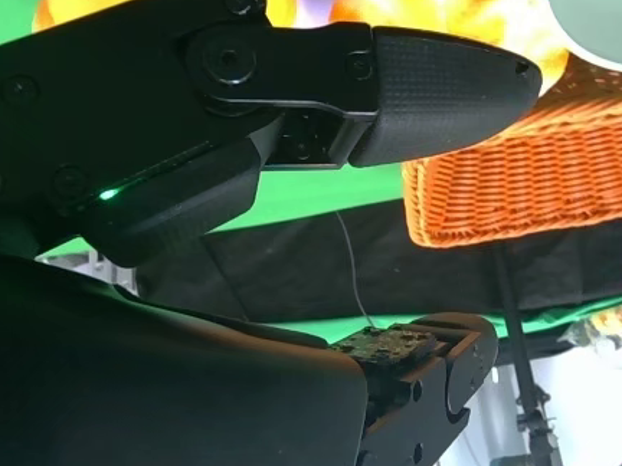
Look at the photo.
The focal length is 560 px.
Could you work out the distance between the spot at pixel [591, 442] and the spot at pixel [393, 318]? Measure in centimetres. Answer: 114.8 centimetres
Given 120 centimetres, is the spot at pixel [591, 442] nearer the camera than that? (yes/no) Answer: No
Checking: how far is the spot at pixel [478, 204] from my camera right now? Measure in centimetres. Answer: 43.2 centimetres
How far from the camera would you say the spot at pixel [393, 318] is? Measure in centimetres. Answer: 86.2 centimetres
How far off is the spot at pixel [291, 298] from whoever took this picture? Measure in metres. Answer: 0.894 metres
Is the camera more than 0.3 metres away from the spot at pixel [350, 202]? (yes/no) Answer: Yes
